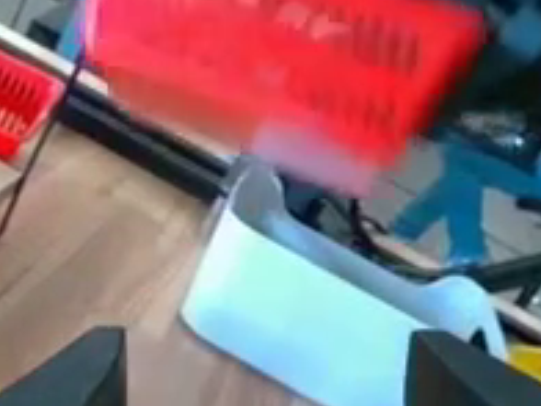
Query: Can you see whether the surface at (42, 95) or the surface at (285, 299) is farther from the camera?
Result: The surface at (42, 95).
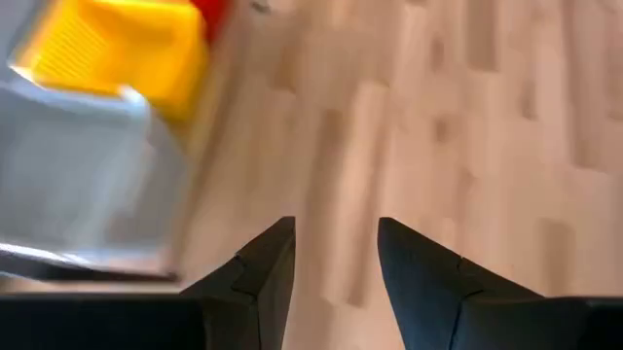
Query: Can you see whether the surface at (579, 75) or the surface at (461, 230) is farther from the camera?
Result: The surface at (579, 75).
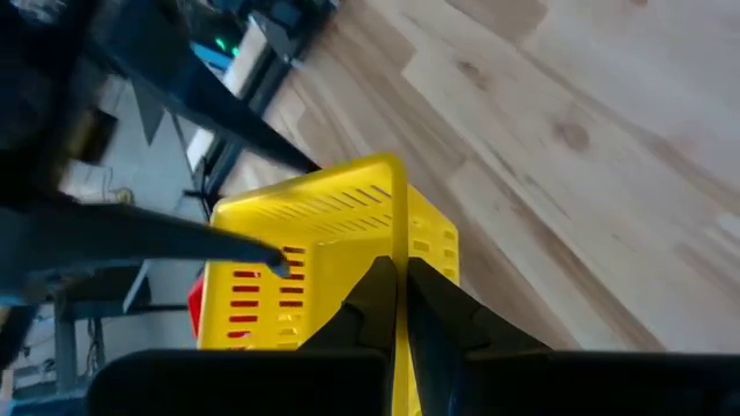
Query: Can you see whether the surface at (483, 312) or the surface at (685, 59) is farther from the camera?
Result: The surface at (685, 59).
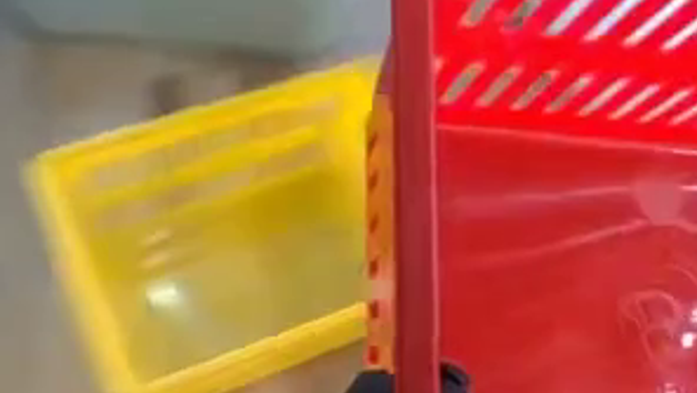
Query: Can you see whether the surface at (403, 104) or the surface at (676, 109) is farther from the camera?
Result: The surface at (676, 109).
